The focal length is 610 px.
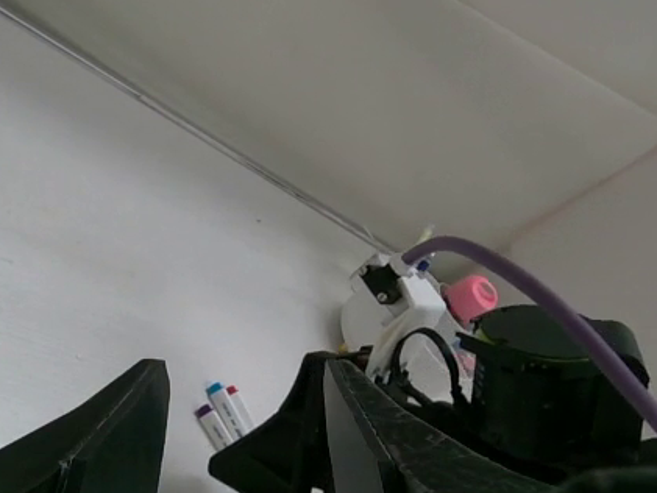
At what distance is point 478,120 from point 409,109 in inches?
3.95

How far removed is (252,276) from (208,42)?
0.841 feet

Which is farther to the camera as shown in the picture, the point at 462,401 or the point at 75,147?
the point at 75,147

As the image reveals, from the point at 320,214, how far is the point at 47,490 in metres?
0.775

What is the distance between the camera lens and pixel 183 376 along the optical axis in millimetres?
461

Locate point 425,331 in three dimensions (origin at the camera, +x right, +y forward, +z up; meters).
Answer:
(0.051, 0.329, -0.046)

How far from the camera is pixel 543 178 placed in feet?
3.093

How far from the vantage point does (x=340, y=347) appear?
0.669 m

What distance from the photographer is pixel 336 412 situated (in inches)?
4.89

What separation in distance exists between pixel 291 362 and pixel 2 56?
37.6 centimetres

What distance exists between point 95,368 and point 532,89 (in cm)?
64.2

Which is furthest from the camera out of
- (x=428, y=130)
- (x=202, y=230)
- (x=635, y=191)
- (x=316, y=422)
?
(x=635, y=191)

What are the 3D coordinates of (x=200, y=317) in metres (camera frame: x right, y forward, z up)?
(-0.111, 0.518, -0.061)

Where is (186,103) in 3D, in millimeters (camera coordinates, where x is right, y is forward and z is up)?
(-166, 715, 166)

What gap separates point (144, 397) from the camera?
11.6 cm

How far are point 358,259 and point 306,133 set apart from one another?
18.5 centimetres

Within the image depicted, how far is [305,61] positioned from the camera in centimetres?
70.6

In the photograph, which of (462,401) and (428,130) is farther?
(428,130)

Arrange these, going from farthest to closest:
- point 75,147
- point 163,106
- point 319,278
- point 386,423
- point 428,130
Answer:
point 428,130 → point 319,278 → point 163,106 → point 75,147 → point 386,423

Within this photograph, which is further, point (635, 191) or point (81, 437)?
point (635, 191)

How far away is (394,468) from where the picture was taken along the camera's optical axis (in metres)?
0.079

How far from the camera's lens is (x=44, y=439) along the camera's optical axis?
0.287 ft

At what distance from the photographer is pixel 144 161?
0.588m
